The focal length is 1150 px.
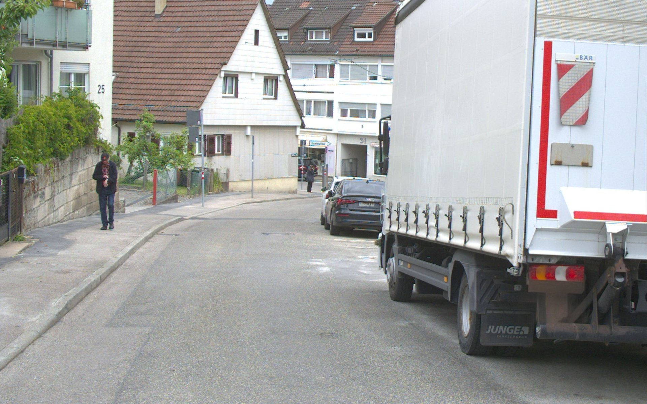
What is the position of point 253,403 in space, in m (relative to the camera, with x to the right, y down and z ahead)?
(-0.46, 1.38, 7.77)

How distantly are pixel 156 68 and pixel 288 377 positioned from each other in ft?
171

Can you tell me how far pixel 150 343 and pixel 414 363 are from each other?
2.49 m

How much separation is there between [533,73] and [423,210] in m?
4.20

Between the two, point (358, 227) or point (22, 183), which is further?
point (358, 227)

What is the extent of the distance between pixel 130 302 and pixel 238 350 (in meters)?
4.03

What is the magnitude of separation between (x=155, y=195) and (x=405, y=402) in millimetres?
37332

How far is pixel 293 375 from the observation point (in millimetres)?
8891

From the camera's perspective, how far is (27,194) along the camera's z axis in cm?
2087

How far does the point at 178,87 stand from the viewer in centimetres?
5801

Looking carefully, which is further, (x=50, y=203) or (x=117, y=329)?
(x=50, y=203)

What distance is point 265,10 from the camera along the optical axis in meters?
58.6

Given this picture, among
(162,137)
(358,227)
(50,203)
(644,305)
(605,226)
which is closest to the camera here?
(605,226)

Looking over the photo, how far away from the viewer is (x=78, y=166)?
27.8 metres

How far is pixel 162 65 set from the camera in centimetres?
5957

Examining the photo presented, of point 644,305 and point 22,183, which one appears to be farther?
point 22,183

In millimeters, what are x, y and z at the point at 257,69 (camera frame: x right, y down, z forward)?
(-3224, -6525, 58819)

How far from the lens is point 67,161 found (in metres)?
26.3

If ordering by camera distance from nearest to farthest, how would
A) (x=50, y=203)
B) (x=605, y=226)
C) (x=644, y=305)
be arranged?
(x=605, y=226) → (x=644, y=305) → (x=50, y=203)

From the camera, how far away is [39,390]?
27.1 ft

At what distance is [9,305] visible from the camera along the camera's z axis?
478 inches

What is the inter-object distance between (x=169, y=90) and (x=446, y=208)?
4869 centimetres

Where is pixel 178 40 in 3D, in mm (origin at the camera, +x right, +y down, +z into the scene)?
(-7435, -8183, 60202)
